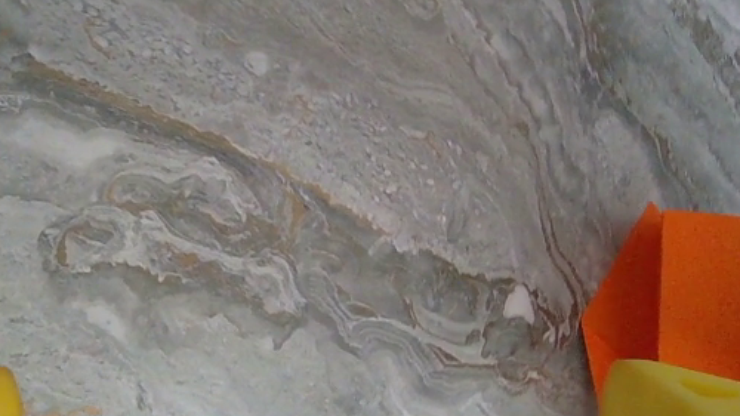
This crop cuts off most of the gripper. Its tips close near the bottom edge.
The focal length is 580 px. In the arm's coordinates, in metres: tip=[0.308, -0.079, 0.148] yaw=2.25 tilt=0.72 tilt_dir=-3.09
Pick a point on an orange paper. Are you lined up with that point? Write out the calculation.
Orange paper: at (681, 296)
Where the gripper would land if it went straight down: (141, 313)
Error right in the image: about 0.254 m
Error up in the image: about -0.002 m
Image right, in the arm's axes = (cos(yaw), sin(yaw)) = (cos(2.25), sin(2.25)) = (-0.628, 0.778)
Image up, in the arm's axes = (-sin(yaw), cos(yaw)) = (-0.778, -0.628)
Move = error right * image right + error up * image up = 0.254 * (-0.628, 0.778) + (-0.002) * (-0.778, -0.628) = (-0.158, 0.199) m
Target = tip + move = (0.308, -0.079) + (-0.158, 0.199) = (0.150, 0.120) m
Length of the move = sqrt((-0.158)^2 + 0.199^2) = 0.254 m
Lined up (within 0.02 m)? 0.254 >= 0.02, so no
